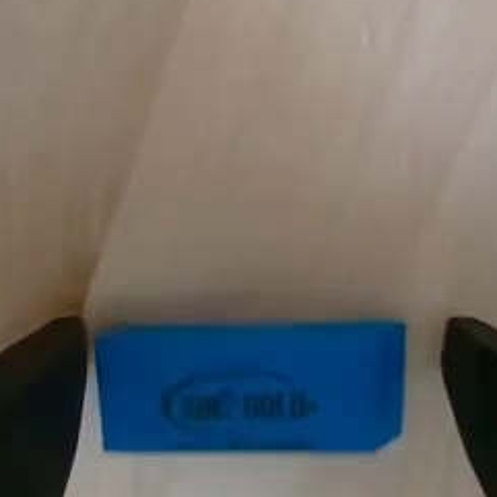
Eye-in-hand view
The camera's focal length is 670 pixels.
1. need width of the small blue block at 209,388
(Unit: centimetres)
I'd estimate 2.1 centimetres.
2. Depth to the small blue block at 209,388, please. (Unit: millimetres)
Close to 107 millimetres.
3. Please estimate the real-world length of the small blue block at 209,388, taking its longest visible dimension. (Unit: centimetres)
Maybe 4.9 centimetres.
